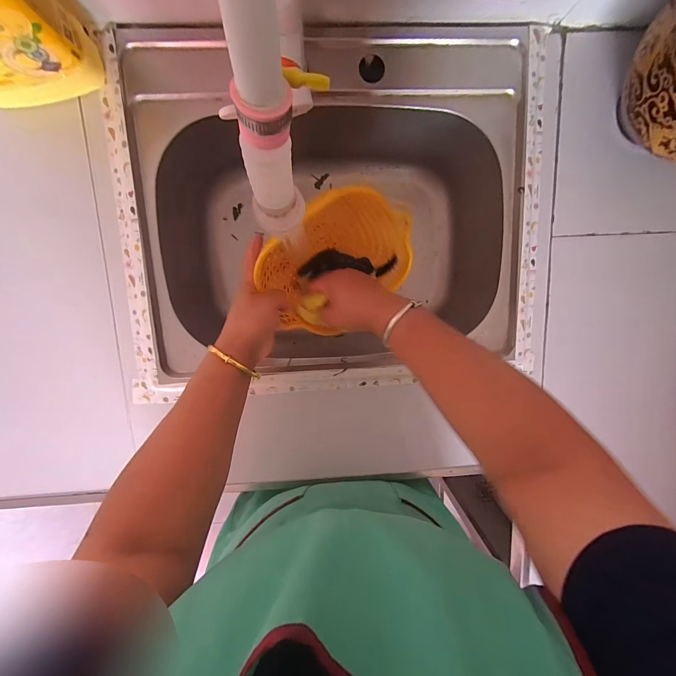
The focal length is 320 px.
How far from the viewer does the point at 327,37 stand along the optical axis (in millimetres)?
374

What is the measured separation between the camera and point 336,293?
0.359 metres

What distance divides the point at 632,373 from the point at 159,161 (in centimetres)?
86.1

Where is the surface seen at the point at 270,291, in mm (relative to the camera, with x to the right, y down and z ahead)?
(-75, -51, 352)

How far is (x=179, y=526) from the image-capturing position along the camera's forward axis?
268 mm

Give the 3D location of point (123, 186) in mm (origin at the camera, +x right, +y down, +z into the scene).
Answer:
(-270, -190, 401)

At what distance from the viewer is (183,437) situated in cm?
29.4

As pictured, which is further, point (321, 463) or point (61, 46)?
point (321, 463)

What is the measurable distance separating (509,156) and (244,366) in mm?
433

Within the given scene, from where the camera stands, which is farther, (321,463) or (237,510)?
(321,463)

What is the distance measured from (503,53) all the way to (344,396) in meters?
0.528

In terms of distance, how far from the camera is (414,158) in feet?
1.826

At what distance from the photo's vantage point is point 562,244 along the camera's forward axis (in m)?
0.678

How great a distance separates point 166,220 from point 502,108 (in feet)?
1.517

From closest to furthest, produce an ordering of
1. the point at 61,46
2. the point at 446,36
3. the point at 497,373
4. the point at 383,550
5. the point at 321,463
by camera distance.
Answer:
the point at 383,550, the point at 497,373, the point at 61,46, the point at 446,36, the point at 321,463

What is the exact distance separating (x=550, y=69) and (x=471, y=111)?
108 millimetres

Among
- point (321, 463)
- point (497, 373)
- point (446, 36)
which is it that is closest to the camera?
point (497, 373)

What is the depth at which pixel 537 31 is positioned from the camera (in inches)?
15.52

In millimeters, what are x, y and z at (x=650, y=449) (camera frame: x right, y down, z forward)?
(581, 207, 593)

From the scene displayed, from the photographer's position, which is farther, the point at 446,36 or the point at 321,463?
the point at 321,463

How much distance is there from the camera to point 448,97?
41.7 centimetres

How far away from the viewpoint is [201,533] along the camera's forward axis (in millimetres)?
285

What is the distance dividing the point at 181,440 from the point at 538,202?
524mm
